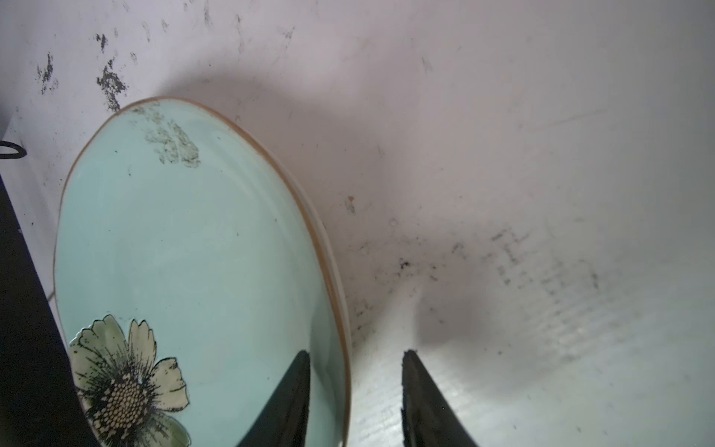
- Has the mint plate at (x=185, y=232) got more than 3 inches of space between it and the camera?
- Yes.
- Do you think the bare white counter at (x=542, y=194) or the surface at (x=177, y=218) is closer to the camera?
- It looks like the bare white counter at (x=542, y=194) is nearer.
- At what distance from the camera does the surface at (x=243, y=314) appear? Report lengths in inches.
- It's 4.9 inches away.
- Which has the lower depth value, the surface at (x=478, y=404) or the surface at (x=224, y=51)?
- The surface at (x=478, y=404) is nearer the lens.
- From the mint plate at (x=185, y=232), how far is the bare white counter at (x=542, y=194)? Report lengths in inches.
- That's roughly 6.3 inches.
- What depth would a depth sensor at the camera report for the surface at (x=191, y=149)? Report lengths in inches.
- 4.5 inches.
- Checking: how far is the surface at (x=339, y=120) from my camera right now? Report lengths in inches.
- I'd say 4.4 inches.
- Tell me the distance between the camera and the surface at (x=558, y=260). Report lengths in inches.
- Estimated at 3.4 inches.
